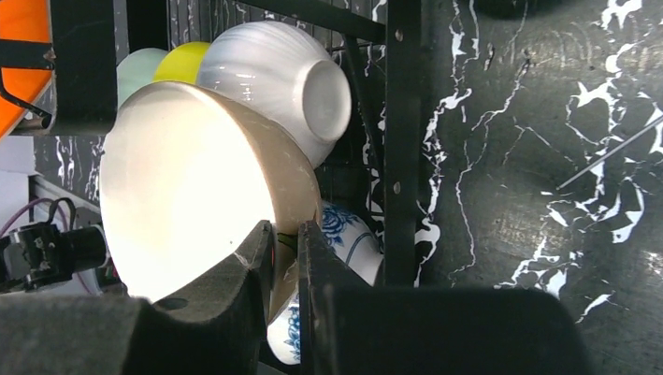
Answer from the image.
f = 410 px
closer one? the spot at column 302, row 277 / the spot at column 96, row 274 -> Closer: the spot at column 302, row 277
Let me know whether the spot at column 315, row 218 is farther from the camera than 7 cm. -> yes
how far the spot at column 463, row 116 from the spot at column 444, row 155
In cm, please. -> Just about 3.0 cm.
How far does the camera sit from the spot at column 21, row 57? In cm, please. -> It's roughly 10.1 cm from the lens.
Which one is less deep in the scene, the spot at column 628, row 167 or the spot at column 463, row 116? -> The spot at column 628, row 167, I think.
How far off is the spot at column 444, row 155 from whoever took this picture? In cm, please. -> Roughly 29.9 cm.
